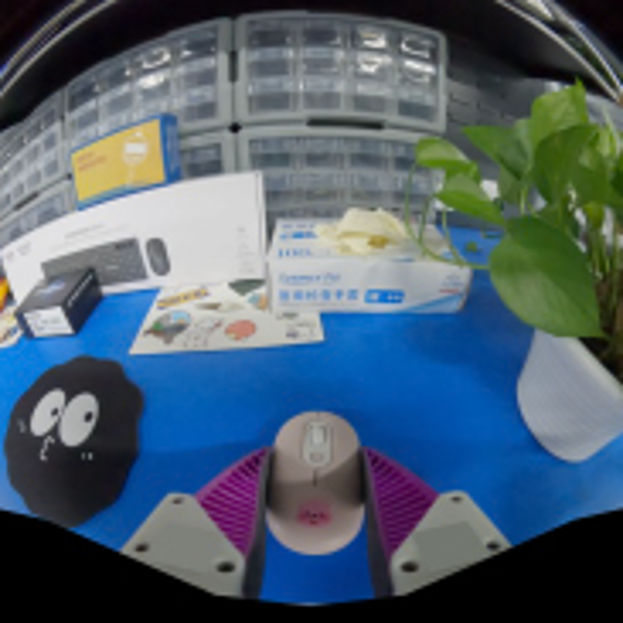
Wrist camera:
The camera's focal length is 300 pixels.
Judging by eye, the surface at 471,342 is 0.292 m from the camera.
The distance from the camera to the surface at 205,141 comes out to 0.330 m.
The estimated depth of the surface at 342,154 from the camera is 0.361 m.
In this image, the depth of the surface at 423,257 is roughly 0.303 m.
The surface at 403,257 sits 0.299 m from the camera.
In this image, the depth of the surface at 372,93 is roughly 0.307 m.
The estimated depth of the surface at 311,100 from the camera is 0.312 m.
